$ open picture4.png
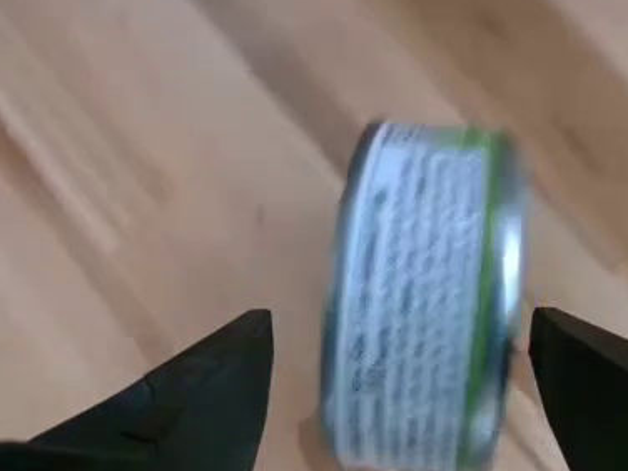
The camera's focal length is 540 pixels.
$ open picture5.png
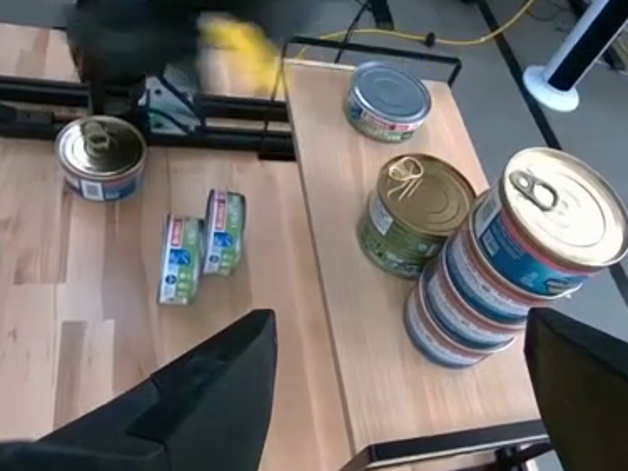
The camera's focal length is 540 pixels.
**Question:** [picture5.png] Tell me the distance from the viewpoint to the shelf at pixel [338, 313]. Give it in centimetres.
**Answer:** approximately 42.0 cm

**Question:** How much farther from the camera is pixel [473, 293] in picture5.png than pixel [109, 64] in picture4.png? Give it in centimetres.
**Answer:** 13.6 cm

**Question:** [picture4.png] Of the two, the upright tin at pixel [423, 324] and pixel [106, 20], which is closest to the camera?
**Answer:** the upright tin at pixel [423, 324]

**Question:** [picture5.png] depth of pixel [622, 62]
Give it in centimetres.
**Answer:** approximately 285.5 cm

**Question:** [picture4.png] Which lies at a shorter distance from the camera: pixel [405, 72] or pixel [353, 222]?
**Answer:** pixel [353, 222]

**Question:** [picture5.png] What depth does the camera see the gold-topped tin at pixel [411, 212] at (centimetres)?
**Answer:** approximately 41.3 cm

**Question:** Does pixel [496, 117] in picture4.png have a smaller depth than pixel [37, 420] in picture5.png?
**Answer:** yes

